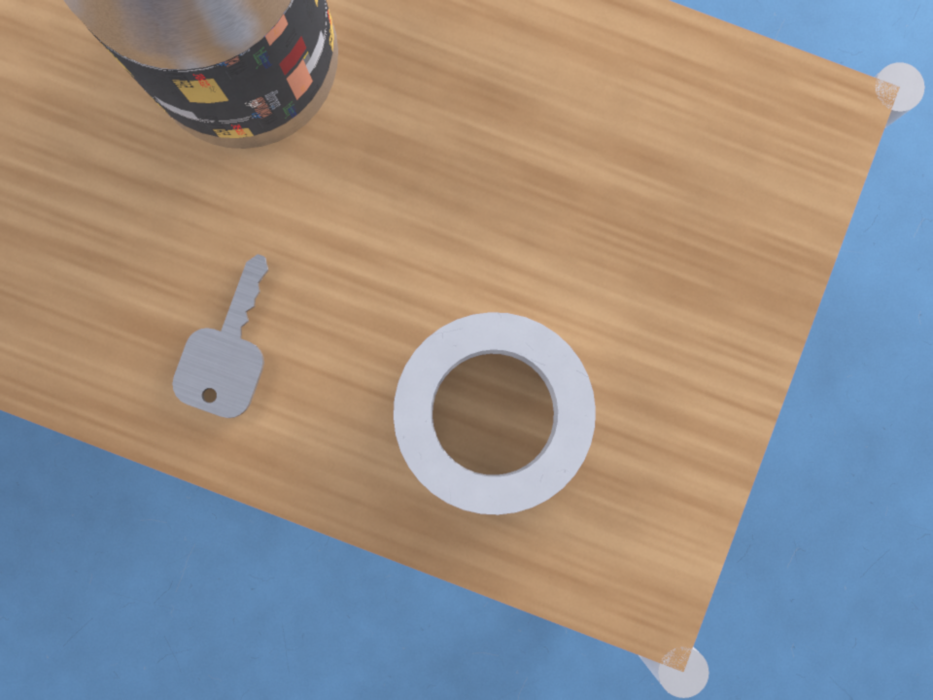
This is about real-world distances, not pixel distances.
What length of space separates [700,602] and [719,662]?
339 mm

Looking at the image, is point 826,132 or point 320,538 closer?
point 826,132

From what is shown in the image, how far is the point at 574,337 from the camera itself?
40.5cm

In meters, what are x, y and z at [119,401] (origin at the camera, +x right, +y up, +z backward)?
(-0.091, -0.013, -0.404)

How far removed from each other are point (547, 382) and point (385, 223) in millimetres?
61

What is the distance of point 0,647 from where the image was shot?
0.725 meters

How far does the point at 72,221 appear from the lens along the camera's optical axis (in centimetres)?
40.6

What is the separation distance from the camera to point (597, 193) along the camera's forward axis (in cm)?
40.7

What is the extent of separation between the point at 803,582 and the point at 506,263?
378mm

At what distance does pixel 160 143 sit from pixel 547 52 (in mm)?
106

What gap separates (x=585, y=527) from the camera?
402 millimetres

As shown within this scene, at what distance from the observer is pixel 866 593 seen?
0.727 m

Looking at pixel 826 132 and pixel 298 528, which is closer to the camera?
pixel 826 132

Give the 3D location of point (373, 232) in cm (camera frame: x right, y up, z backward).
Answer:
(-2.5, 3.1, -40.6)

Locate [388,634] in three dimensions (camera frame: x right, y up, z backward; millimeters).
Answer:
(-37, -135, -725)

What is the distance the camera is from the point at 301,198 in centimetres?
40.7

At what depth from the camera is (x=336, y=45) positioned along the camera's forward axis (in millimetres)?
404

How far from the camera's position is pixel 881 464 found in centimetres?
73.0

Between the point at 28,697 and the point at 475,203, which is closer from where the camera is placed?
the point at 475,203

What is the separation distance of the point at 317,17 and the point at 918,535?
0.478 meters

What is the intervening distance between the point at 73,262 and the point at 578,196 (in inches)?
5.31
